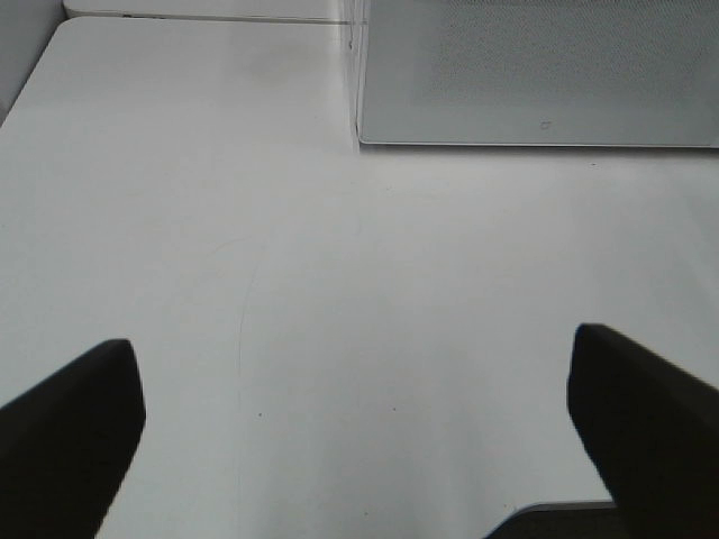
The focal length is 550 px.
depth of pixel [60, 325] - 41.3cm.
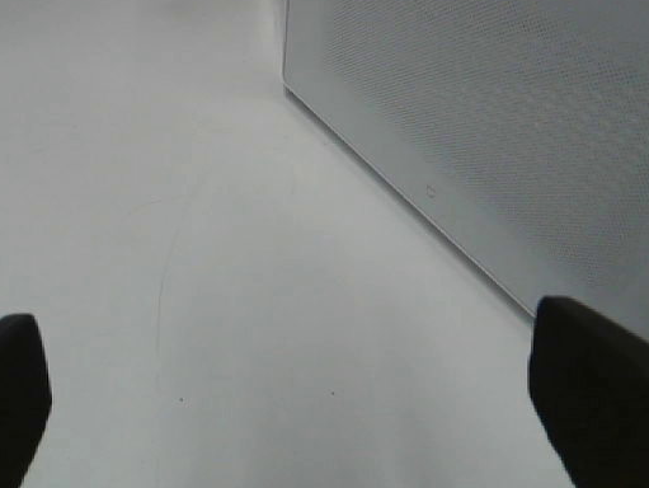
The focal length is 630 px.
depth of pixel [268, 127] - 52.0cm.
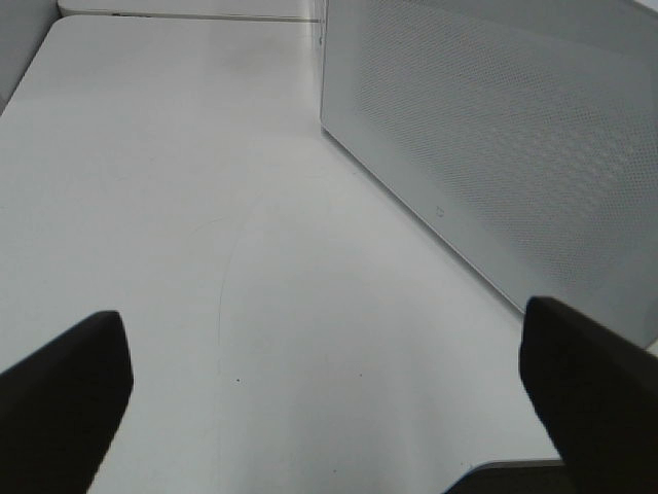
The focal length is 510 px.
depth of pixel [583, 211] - 31.1cm.
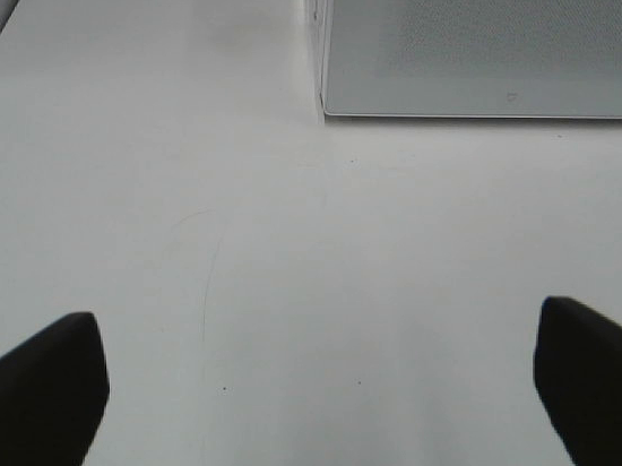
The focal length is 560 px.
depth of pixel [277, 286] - 42.1cm.
